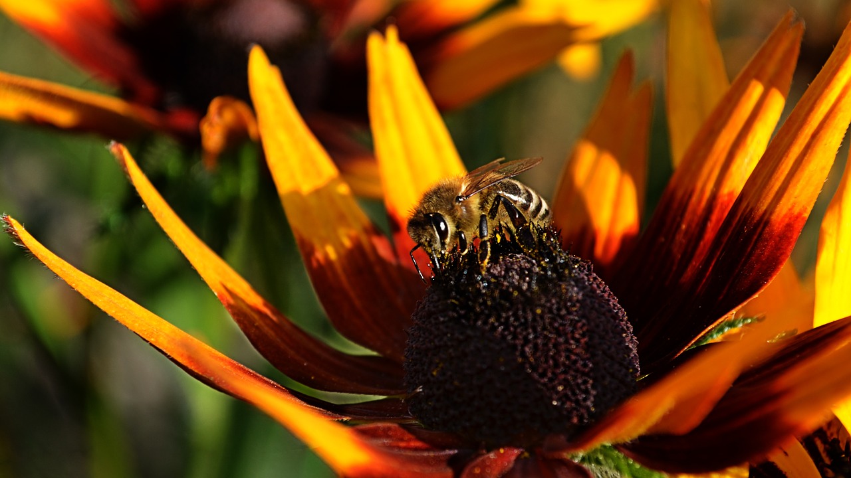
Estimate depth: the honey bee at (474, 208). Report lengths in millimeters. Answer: about 141 mm
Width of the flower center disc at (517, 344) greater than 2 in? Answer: no
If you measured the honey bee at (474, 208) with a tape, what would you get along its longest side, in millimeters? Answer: about 13 mm
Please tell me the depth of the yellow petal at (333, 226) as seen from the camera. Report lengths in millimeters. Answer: about 149 mm
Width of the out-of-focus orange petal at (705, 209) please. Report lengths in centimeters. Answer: about 1.2 cm
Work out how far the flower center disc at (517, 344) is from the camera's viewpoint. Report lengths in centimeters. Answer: about 12.6 cm
